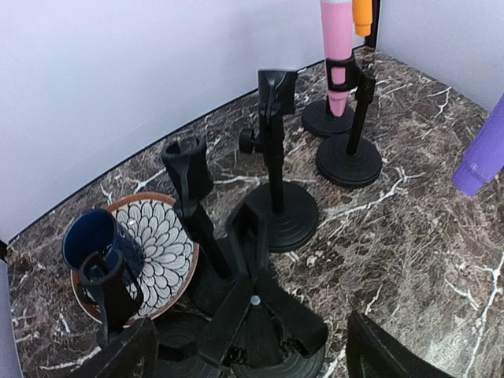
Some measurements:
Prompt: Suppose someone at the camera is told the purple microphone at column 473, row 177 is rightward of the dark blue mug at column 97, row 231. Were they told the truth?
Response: yes

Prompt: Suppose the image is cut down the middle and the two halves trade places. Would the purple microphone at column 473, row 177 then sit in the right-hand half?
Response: no

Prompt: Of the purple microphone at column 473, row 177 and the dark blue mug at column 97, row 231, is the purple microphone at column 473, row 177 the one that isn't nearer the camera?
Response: no

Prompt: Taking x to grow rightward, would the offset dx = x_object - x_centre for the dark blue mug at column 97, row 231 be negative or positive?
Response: negative

